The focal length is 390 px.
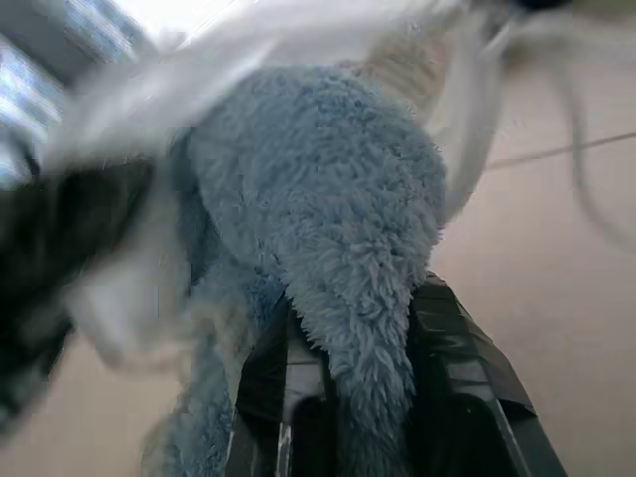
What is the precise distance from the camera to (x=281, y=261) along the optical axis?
0.073m

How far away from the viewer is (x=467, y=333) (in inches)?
2.40

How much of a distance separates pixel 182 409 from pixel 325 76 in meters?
0.079

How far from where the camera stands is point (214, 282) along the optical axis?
0.096m

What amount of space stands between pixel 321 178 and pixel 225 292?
0.037 meters

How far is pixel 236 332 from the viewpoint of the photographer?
89mm

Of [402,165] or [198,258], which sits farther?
[198,258]

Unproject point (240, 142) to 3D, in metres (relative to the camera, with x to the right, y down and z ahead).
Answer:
(-0.014, -0.020, 0.083)

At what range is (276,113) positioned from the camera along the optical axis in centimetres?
7.8

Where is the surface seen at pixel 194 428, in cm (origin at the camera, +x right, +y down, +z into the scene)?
(-2.4, 4.0, 8.4)

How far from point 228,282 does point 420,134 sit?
52 mm

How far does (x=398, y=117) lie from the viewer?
75 millimetres

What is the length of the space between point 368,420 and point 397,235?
2.9 cm

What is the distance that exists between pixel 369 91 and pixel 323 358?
51 mm

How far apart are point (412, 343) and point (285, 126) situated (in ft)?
0.149

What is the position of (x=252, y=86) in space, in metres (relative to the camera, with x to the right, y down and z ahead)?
(-0.012, -0.033, 0.087)

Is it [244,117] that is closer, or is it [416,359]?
[416,359]

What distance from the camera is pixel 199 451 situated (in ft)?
0.268

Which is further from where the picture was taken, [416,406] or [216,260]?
[216,260]

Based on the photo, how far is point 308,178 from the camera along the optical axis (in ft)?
0.238

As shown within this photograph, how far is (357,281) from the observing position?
63 mm
